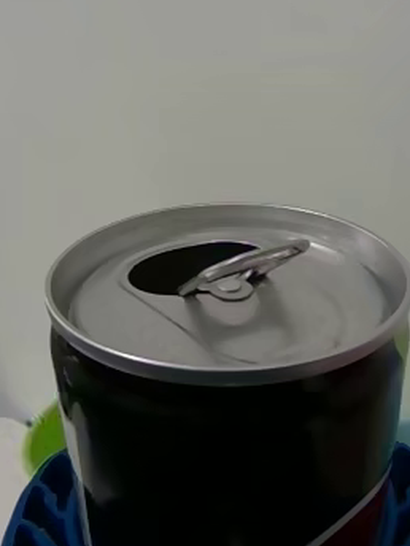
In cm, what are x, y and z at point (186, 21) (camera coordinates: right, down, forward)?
(-1.2, -16.2, 39.4)

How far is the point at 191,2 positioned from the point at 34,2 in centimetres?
19.5

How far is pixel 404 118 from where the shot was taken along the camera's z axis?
0.308 meters

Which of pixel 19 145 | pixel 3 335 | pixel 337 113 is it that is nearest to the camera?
pixel 337 113

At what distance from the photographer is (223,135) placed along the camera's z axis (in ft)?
1.342

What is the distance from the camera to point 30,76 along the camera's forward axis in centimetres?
56.2

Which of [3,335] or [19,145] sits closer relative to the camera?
[19,145]

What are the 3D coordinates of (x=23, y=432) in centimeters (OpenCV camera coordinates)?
(-25.3, 22.2, 88.9)

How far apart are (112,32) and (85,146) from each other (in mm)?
113

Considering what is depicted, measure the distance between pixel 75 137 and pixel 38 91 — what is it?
6.2cm

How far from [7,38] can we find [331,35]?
362 mm

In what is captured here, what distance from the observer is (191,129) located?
0.430 m

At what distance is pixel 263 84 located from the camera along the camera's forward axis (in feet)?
1.207

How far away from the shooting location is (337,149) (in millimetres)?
346

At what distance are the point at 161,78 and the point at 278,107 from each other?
4.21 inches

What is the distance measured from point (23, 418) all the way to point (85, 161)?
0.520m

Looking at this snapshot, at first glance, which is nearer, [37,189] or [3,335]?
[37,189]

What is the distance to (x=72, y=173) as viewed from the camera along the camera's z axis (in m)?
0.571

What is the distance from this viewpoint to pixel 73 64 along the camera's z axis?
0.505m

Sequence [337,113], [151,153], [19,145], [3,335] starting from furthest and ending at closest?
[3,335], [19,145], [151,153], [337,113]

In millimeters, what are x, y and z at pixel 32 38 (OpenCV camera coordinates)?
(-150, -204, 539)

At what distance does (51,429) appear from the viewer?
41.8 cm
